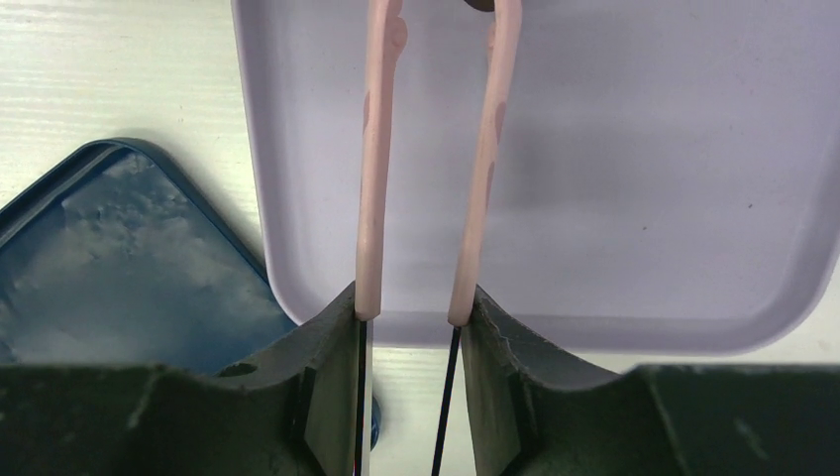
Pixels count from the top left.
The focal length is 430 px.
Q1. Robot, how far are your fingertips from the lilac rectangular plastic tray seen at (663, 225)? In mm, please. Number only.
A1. 105

